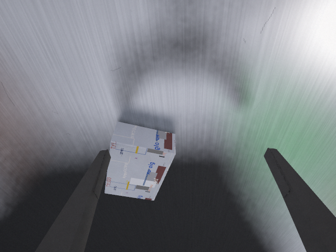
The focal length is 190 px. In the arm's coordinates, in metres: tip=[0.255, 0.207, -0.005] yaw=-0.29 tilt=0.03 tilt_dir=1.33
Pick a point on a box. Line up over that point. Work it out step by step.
Box: pixel (138, 160)
Where the gripper would land: (184, 125)
Error right in the picture ≈ -0.037 m
Error up in the picture ≈ -0.016 m
Picture right, in the arm's axes = (cos(yaw), sin(yaw)) = (cos(-0.29), sin(-0.29)) = (0.958, -0.286)
Picture up, in the arm's axes = (-sin(yaw), cos(yaw)) = (0.286, 0.958)
Move = error right × picture right + error up × picture up = -0.037 × (0.958, -0.286) + (-0.016) × (0.286, 0.958) = (-0.040, -0.005) m
Goal = tip + move = (0.255, 0.207) + (-0.040, -0.005) = (0.215, 0.202) m
Length of the move = √((-0.040)² + (-0.005)²) = 0.040 m
Lined up before moving (within 0.02 m)? 0.040 ≥ 0.02, so no
